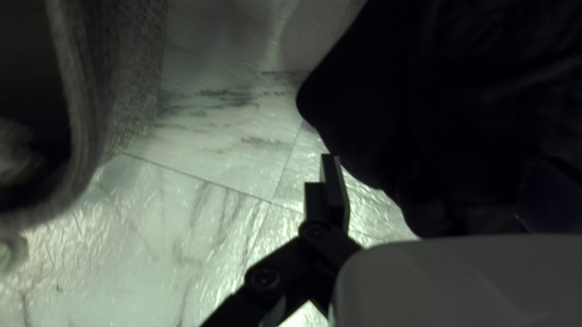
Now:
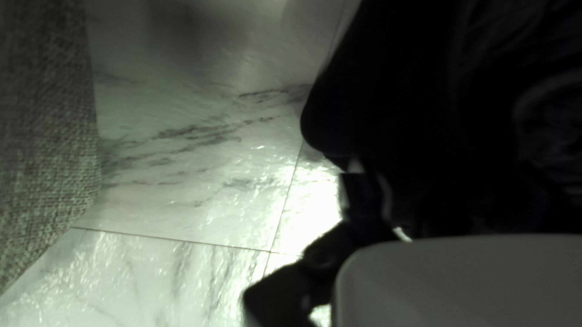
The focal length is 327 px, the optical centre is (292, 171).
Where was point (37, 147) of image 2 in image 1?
[127, 75]
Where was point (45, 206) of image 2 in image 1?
[121, 120]
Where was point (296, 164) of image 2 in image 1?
[298, 133]
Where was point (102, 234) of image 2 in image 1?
[146, 164]
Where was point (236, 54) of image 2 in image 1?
[263, 42]
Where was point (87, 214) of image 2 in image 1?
[139, 144]
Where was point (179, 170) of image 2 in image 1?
[211, 122]
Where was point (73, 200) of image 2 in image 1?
[137, 124]
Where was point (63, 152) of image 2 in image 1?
[140, 85]
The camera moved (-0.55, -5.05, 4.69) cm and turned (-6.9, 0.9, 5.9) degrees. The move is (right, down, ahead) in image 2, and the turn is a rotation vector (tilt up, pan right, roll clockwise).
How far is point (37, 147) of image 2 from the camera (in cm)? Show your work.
In image 1: (127, 75)
Lens distortion: small
Corrected for the turn = (127, 75) rotated by (6.9, -0.9, -5.9) degrees = (102, 48)
Parallax in y = 48 - 147 = -99 px
Pixels from centre = 48 - 171 = -123 px
Depth = (focal length * move down - pixels from centre * move ahead) / parallax = (327 * (-5.05) - (-123) * 4.69) / (-99) = (-1651.35 - (-576.87)) / (-99) = -1074.48 / (-99) = 10.9 cm
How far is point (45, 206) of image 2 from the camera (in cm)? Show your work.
In image 1: (121, 120)
Lens distortion: small
Corrected for the turn = (121, 120) rotated by (6.9, -0.9, -5.9) degrees = (104, 97)
Parallax in y = 97 - 206 = -109 px
Pixels from centre = 97 - 171 = -74 px
Depth = (focal length * move down - pixels from centre * move ahead) / parallax = (327 * (-5.05) - (-74) * 4.69) / (-109) = (-1651.35 - (-347.06)) / (-109) = -1304.29 / (-109) = 12.0 cm
